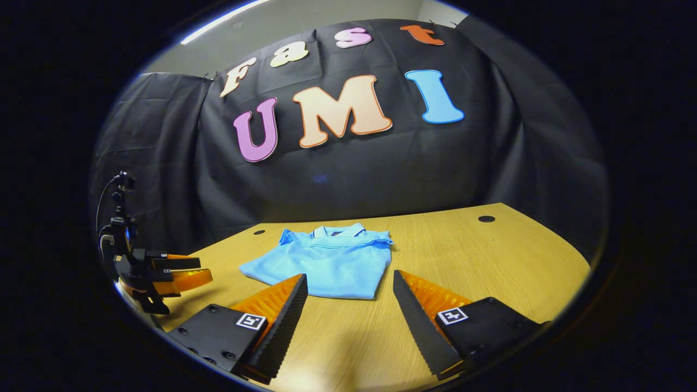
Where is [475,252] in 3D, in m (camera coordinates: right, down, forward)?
(0.248, 0.116, 0.261)

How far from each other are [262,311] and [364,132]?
63.9cm

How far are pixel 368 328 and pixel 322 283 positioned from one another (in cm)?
14.0

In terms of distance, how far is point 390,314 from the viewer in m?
0.179

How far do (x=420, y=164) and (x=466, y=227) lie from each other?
30.1 cm

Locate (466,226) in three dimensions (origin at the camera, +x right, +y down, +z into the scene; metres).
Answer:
(0.317, 0.077, 0.385)

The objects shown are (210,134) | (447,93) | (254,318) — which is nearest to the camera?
(254,318)

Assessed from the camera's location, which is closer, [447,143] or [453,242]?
[453,242]

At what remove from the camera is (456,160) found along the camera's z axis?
0.531m

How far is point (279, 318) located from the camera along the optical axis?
0.233ft

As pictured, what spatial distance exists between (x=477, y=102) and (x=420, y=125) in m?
0.315

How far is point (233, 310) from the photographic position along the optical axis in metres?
0.064

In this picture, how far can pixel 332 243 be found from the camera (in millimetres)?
450

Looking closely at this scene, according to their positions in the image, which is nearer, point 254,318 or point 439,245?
point 254,318

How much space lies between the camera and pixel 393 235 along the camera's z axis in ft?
1.452

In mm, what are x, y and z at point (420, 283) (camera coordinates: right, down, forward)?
(56, 72, 113)

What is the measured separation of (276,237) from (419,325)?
0.597 metres

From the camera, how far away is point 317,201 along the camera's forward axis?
69.5 cm

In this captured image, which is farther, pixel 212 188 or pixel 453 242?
pixel 212 188

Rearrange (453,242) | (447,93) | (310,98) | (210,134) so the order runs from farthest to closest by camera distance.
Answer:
1. (210,134)
2. (310,98)
3. (447,93)
4. (453,242)

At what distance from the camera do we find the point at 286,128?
63.9cm

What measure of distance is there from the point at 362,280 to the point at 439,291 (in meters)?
0.188

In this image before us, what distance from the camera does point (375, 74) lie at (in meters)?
0.530
